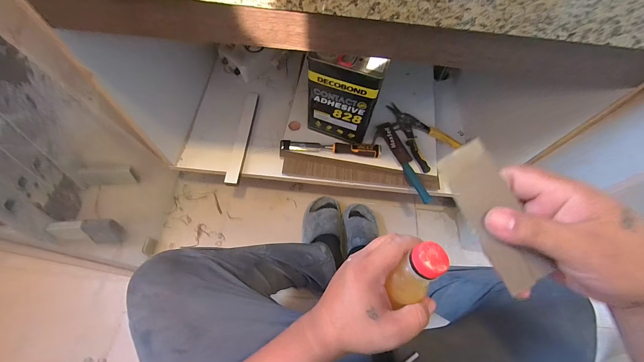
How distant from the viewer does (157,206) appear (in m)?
0.86

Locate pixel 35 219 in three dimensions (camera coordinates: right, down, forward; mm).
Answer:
(-752, 102, 709)

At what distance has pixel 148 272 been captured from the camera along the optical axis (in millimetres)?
418

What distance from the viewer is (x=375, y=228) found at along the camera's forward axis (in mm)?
808

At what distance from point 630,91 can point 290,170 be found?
2.177ft

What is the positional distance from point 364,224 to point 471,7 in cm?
59.0

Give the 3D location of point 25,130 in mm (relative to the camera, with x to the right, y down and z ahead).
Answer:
(-775, -133, 706)

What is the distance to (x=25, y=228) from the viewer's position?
68.4 cm

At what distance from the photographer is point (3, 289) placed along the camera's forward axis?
0.78 m

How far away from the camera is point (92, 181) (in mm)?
875

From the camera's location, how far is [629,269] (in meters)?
0.16

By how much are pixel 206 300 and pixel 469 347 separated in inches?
15.88

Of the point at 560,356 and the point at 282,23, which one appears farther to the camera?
the point at 560,356

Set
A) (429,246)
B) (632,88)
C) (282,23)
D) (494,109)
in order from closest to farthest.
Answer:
1. (429,246)
2. (282,23)
3. (632,88)
4. (494,109)

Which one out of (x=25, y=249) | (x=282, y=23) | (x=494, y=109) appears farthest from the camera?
(x=494, y=109)

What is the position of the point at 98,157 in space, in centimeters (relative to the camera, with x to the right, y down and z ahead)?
(-68.4, -7.3, 82.8)

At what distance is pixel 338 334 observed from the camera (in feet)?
0.82

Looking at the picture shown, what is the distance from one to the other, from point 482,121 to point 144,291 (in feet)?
2.89

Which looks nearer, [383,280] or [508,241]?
[508,241]

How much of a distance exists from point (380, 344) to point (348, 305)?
4.1 centimetres

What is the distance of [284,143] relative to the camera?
0.75 metres

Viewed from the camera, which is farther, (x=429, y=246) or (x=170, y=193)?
(x=170, y=193)

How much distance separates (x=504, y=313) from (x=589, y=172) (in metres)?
0.32
